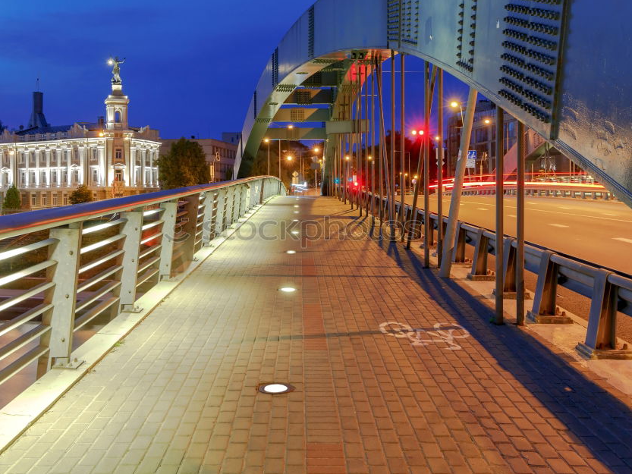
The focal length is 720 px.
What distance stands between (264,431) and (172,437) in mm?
553

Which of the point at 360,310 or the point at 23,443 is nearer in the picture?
the point at 23,443

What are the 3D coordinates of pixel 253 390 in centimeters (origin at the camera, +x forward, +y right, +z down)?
(521, -45, 112)

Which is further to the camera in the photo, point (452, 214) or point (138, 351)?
point (452, 214)

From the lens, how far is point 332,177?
190ft

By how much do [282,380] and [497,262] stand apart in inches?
125

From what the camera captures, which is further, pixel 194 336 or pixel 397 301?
pixel 397 301

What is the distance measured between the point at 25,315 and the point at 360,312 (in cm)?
437

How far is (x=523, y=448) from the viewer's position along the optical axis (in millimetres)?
4135

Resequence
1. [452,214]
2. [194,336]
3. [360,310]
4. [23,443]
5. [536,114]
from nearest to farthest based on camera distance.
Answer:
[23,443] → [536,114] → [194,336] → [360,310] → [452,214]

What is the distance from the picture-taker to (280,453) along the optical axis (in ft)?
13.2

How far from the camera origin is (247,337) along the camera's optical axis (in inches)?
271

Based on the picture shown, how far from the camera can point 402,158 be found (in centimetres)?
1578

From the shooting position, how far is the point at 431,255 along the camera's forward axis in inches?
540

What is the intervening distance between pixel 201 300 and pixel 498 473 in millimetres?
5661

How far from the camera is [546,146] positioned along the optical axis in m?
56.3

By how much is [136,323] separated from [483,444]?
4.20 m

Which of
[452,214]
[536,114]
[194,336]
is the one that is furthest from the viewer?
[452,214]

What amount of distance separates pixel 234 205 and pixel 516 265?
45.3 feet

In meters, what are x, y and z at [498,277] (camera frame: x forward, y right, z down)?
(7.56, 1.90, 0.42)

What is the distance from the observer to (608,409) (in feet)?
15.9

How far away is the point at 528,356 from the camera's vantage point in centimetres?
626

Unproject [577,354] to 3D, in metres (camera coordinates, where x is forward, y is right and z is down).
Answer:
(6.26, 2.25, 1.01)
